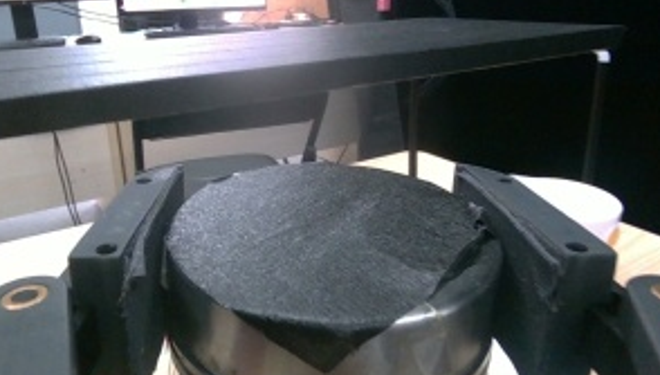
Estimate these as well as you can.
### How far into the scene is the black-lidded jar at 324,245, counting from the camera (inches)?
3.1 in.

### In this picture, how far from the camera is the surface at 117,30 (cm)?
175.8 cm.

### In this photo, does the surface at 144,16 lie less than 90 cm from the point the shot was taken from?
No.

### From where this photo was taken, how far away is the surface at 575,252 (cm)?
7.3 cm.

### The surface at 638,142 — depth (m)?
1.245 m.

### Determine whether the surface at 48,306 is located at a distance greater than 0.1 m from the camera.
No.

